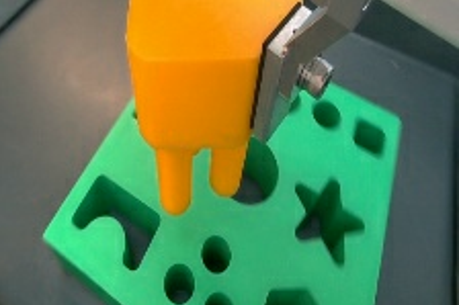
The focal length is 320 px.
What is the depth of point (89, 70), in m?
0.392
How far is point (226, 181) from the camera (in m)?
0.178
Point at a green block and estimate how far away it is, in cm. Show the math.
Position in the image: (207, 285)
Opposite edges: (62, 205), (380, 253)
Apparent size = √((380 - 62)² + (253 - 205)²) = 322 px
Physical size ≈ 24.9 cm
Depth = focal length × physical size / apparent size = 320 × 24.9 / 322 = 24.7 cm
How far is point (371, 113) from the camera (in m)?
0.302
